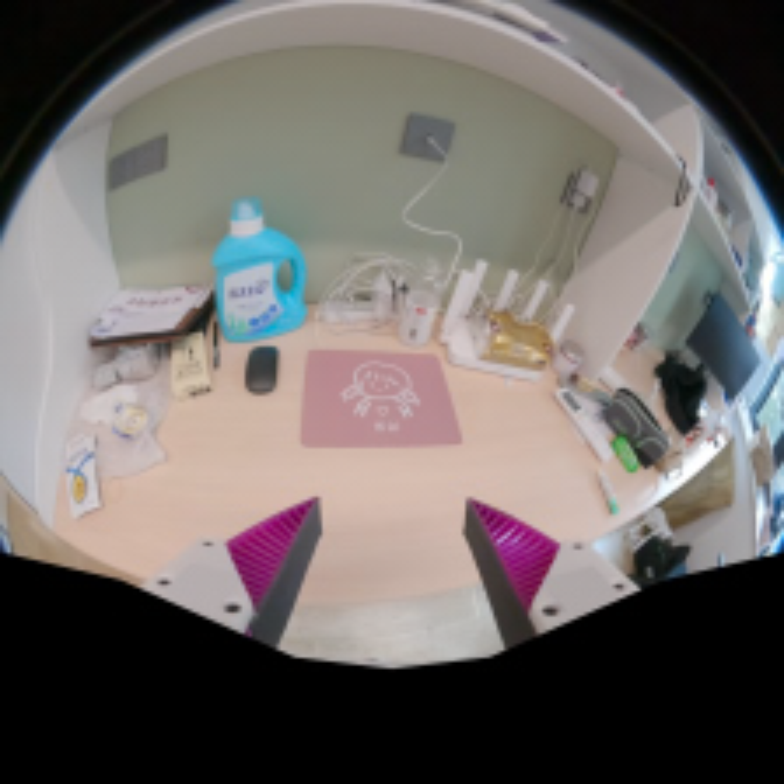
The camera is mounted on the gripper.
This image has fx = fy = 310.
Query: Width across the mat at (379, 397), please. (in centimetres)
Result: 25.9 cm.
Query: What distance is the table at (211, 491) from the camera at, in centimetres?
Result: 36.1 cm.
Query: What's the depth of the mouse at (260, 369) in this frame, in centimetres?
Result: 48.7 cm.
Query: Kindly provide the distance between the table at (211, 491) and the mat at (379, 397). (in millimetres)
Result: 316 mm.
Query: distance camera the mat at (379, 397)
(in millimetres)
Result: 528 mm.
